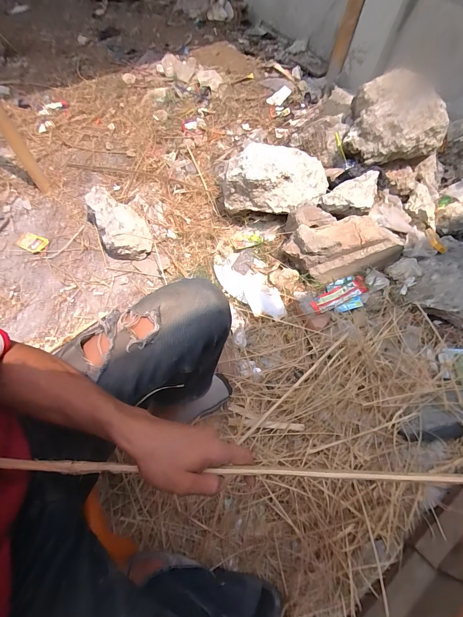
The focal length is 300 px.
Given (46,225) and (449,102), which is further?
(449,102)

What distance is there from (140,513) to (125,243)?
77.3 centimetres

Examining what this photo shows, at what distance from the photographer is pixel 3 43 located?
142.3 cm

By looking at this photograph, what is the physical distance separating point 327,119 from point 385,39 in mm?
503

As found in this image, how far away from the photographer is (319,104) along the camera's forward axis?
143.0cm

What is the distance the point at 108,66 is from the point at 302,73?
98.1 cm

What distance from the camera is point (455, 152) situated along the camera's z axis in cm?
115.9

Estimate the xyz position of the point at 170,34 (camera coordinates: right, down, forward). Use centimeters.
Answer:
(-34.8, -156.2, 168.7)

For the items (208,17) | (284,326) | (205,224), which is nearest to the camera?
(284,326)

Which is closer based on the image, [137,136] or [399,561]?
[399,561]

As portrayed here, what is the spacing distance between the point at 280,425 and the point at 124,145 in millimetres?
1284

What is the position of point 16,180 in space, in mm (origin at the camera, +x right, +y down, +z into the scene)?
(-823, -489, 1130)

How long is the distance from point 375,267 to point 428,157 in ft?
1.78

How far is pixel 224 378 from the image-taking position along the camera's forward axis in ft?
2.70

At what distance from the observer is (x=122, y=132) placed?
4.239ft

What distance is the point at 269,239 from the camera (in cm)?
107.5

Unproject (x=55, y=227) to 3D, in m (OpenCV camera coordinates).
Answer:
(-0.642, -0.295, 1.080)

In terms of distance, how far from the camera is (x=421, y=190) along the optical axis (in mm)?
1076

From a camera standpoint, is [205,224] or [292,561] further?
[205,224]

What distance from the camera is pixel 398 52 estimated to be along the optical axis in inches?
50.83

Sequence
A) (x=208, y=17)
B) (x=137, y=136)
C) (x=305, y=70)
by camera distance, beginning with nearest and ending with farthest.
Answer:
(x=137, y=136), (x=305, y=70), (x=208, y=17)

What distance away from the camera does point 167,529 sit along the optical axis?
0.67 metres

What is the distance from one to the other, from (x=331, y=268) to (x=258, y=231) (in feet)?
1.04
